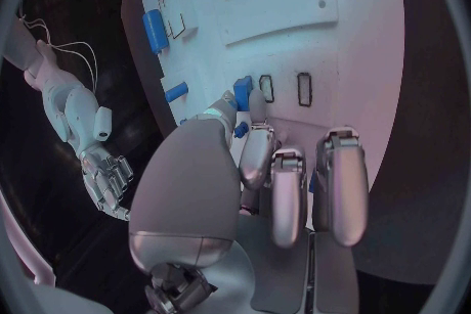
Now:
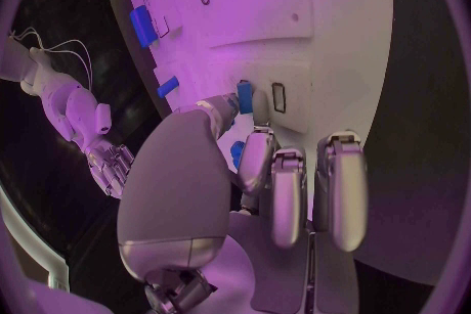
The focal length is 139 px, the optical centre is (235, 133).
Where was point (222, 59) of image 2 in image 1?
[241, 57]
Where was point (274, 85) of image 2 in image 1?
[300, 75]
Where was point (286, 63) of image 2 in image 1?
[312, 52]
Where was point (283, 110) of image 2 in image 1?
[308, 104]
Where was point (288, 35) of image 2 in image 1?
[314, 21]
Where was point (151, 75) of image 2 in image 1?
[156, 86]
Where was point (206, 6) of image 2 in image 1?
[228, 1]
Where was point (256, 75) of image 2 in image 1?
[280, 67]
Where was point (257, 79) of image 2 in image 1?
[280, 71]
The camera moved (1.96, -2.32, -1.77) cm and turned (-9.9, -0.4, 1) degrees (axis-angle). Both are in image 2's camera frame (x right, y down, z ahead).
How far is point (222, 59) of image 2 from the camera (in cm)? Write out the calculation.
Same point in image 1: (241, 57)
Lens distortion: too large to triangulate
Depth: about 14.4 cm
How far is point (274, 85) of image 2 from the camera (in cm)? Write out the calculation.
Same point in image 1: (300, 75)
Lens distortion: too large to triangulate
Depth: about 11.3 cm
